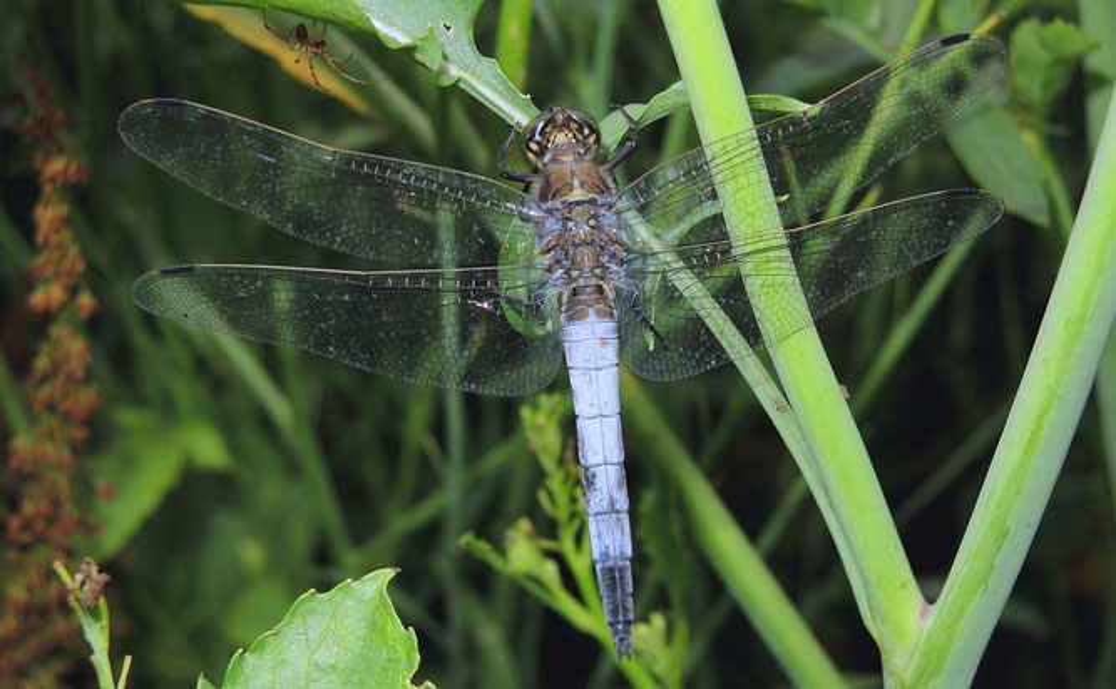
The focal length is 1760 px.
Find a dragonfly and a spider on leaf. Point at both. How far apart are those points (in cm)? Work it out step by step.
Dragonfly: pixel (568, 248), depth ~ 15.3 cm
Spider on leaf: pixel (313, 49), depth ~ 14.4 cm
Offset across the image ~ 2.6 cm
Depth offset = 15.3 - 14.4 = 0.9 cm
Distance = sqrt(offset across the image**2 + depth offset**2) = sqrt(2.6**2 + 0.9**2) = 2.8 cm
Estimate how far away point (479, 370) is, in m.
0.151
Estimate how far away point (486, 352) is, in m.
0.151
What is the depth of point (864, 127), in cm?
14.3
